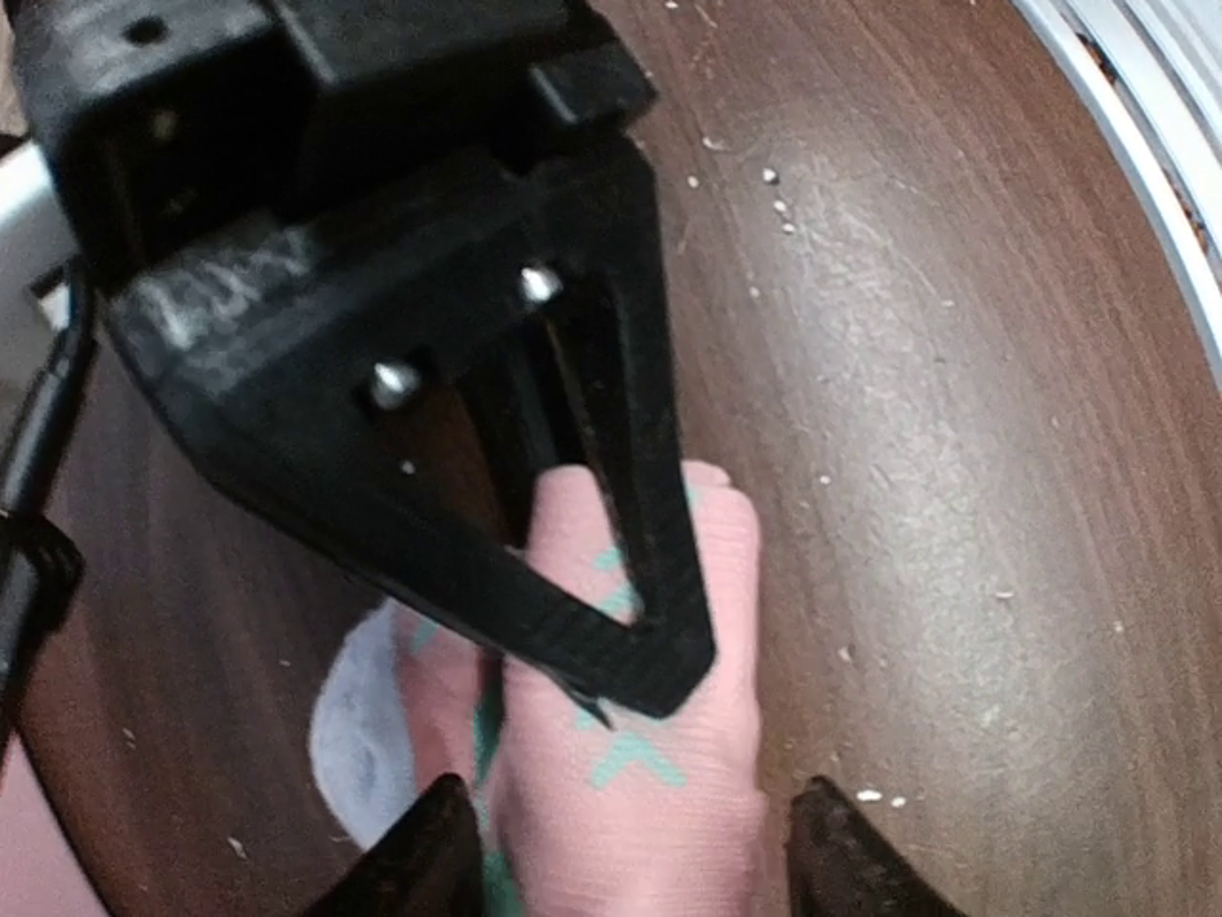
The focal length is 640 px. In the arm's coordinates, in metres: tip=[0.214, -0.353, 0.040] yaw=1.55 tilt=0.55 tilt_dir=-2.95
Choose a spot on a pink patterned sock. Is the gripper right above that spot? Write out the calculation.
Pink patterned sock: at (634, 820)
Going straight down, the gripper lands at: (634, 811)
Gap right in the picture ≈ 0.001 m
Gap up in the picture ≈ 0.002 m
Picture right, in the arm's axes = (cos(yaw), sin(yaw)) = (cos(1.55), sin(1.55)) = (0.021, 1.000)
Picture up, in the arm's axes = (-sin(yaw), cos(yaw)) = (-1.000, 0.021)
Move = gap right · picture right + gap up · picture up = 0.001 · (0.021, 1.000) + 0.002 · (-1.000, 0.021) = (-0.002, 0.001) m
Target = tip + move = (0.214, -0.353) + (-0.002, 0.001) = (0.212, -0.352) m
Length of the move = √((-0.002)² + 0.001²) = 0.002 m
Lined up (within 0.02 m)? 0.002 < 0.02, so yes
